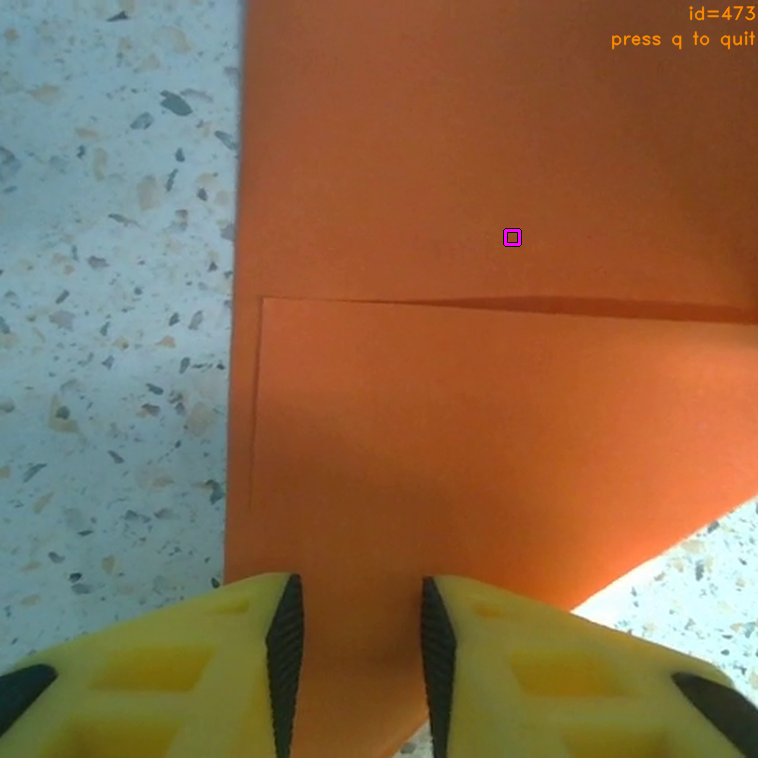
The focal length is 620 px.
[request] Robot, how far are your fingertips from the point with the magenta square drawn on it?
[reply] approx. 6.2 centimetres
